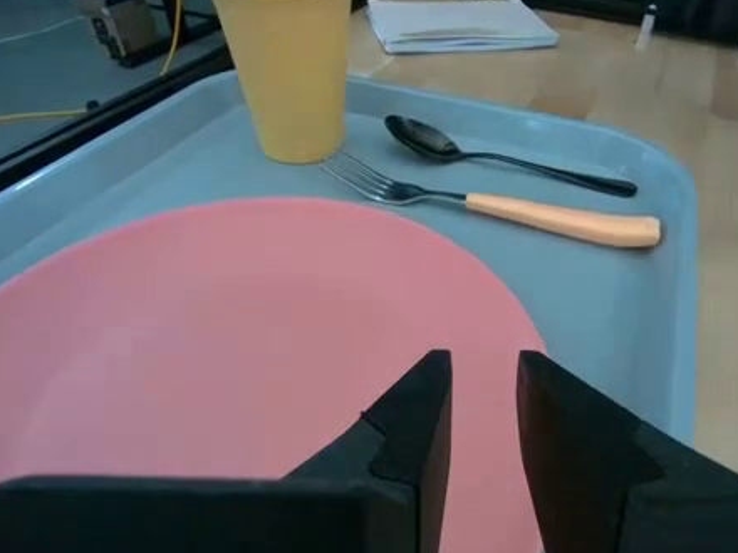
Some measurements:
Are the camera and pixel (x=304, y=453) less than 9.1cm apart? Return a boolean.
false
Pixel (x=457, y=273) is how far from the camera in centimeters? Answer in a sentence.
I'd estimate 27.0cm.
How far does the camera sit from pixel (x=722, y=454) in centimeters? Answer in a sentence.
Its depth is about 19.7cm.
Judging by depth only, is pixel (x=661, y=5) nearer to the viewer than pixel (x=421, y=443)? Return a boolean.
false
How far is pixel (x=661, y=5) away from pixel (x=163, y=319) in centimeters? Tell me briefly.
Somewhere around 55.1cm.
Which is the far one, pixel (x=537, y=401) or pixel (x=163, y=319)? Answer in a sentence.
The farther one is pixel (x=163, y=319).
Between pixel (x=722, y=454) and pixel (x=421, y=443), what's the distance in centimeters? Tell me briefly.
Approximately 19.2cm.
